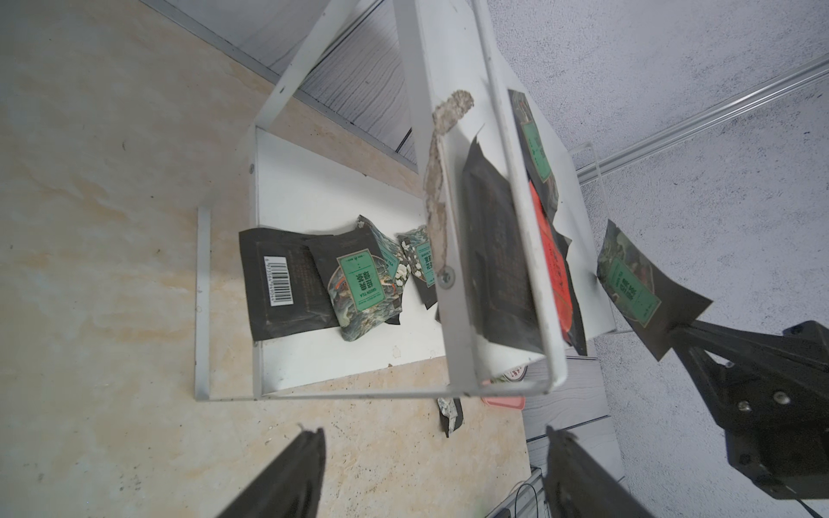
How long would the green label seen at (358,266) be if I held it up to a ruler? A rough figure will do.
about 0.05 m
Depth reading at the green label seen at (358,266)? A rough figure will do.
about 0.27 m
